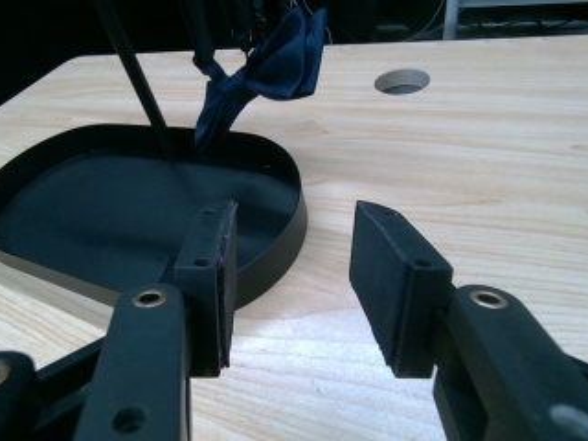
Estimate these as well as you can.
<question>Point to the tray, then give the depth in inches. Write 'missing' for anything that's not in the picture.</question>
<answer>[103, 212], 13 inches</answer>
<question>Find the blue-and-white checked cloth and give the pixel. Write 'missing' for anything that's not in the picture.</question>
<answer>missing</answer>
